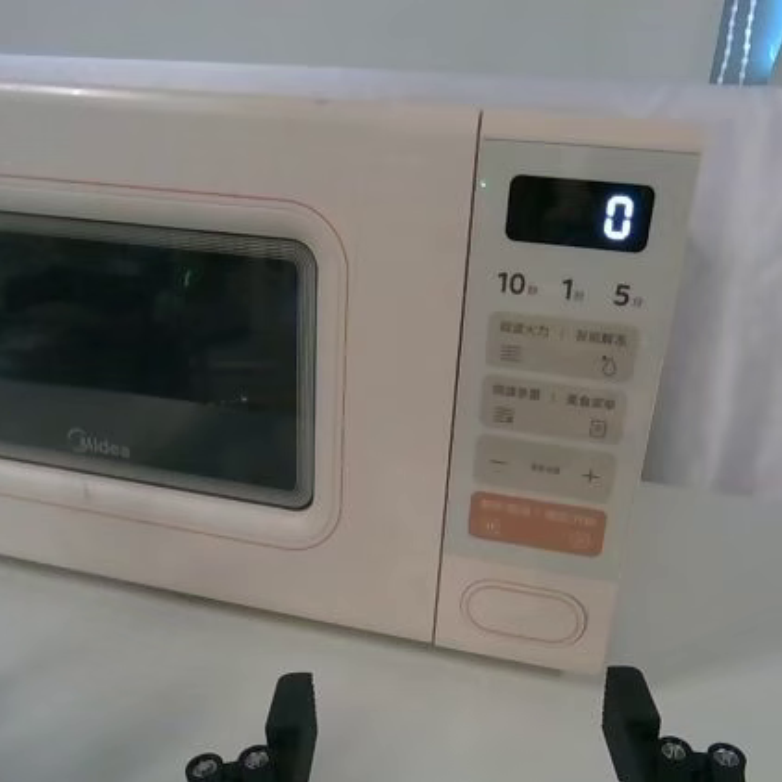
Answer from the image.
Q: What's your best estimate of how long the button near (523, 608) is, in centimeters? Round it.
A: roughly 6 cm
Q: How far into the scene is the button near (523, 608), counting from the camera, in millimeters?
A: roughly 336 mm
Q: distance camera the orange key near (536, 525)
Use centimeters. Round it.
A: roughly 32 cm
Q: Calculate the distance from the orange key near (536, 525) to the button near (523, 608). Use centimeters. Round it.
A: roughly 4 cm
